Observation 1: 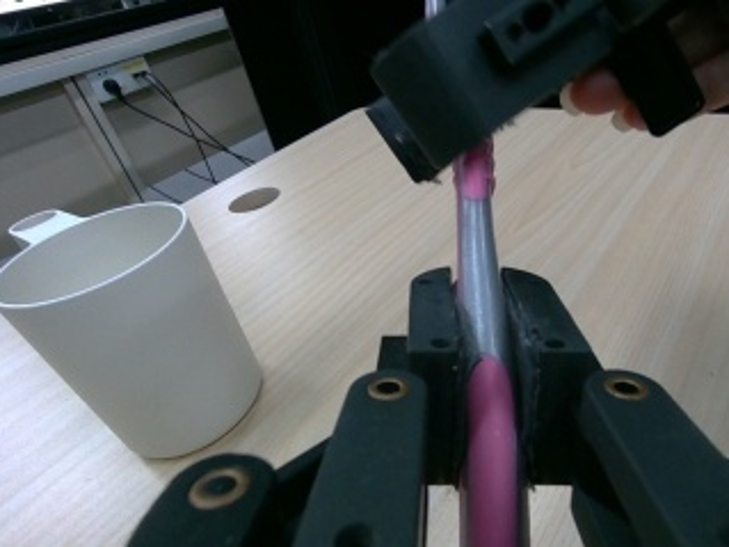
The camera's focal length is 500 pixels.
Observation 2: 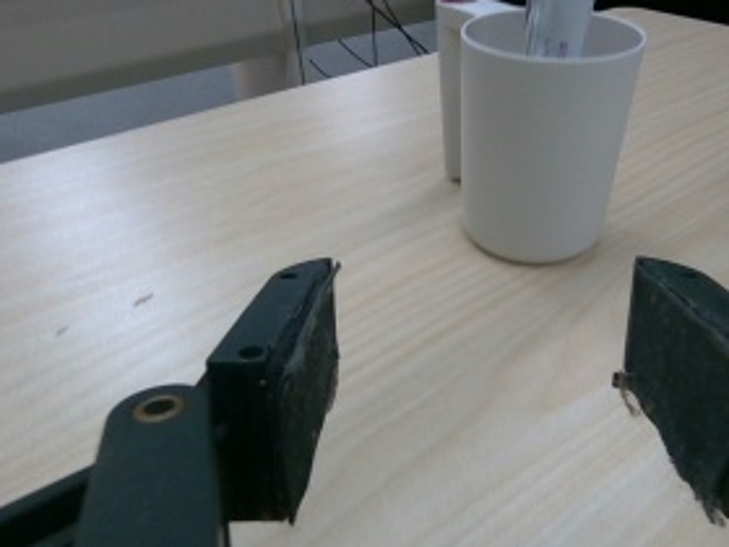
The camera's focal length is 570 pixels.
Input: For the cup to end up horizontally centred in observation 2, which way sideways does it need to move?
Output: Left.
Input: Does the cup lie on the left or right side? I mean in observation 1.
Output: Left.
